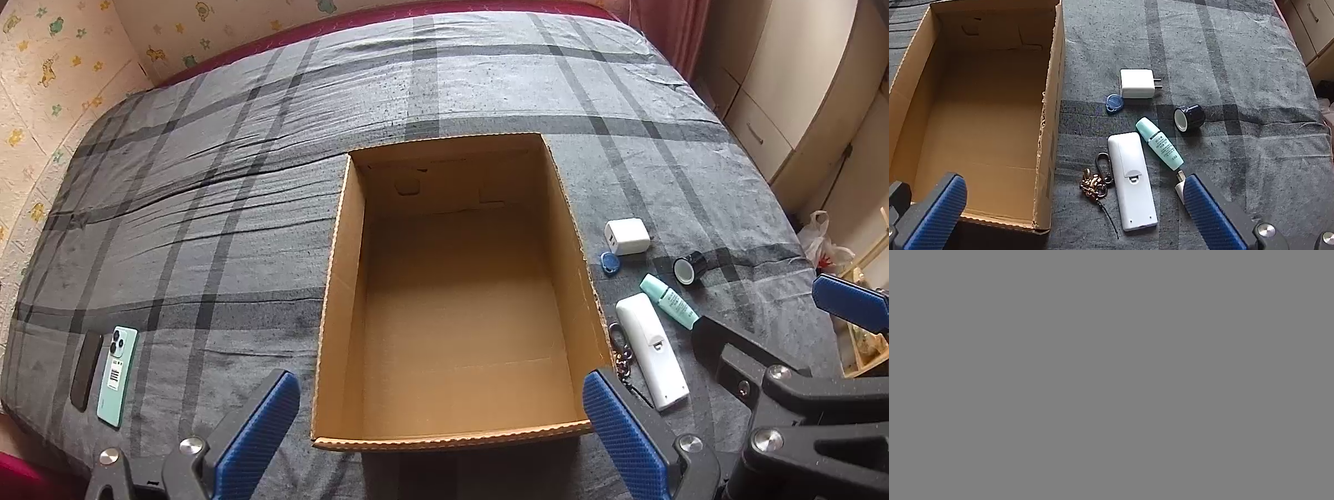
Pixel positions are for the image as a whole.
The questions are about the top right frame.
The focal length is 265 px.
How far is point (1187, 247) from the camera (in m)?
0.293
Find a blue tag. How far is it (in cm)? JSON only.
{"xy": [1114, 103], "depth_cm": 39.6}
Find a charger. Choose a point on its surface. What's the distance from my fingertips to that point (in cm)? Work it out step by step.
Where the fingertips would meet: pixel (1079, 171), depth ≈ 12.9 cm
Charger: pixel (1137, 83), depth ≈ 39.1 cm
Forward = object depth - fingertip depth = 39.1 - 12.9 = 26.2 cm
Right of the fingertips ≈ 9.0 cm
Down from the fingertips ≈ -5.9 cm
Straight-line distance = sqrt(forward^2 + right^2 + down^2) = sqrt(26.2^2 + 9.0^2 + (-5.9)^2) = 28.3 cm
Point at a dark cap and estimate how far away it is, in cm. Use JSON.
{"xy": [1189, 118], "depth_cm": 35.2}
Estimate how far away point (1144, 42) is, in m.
0.452
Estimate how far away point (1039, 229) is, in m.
0.236
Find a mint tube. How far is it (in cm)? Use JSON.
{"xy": [1159, 143], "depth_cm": 34.9}
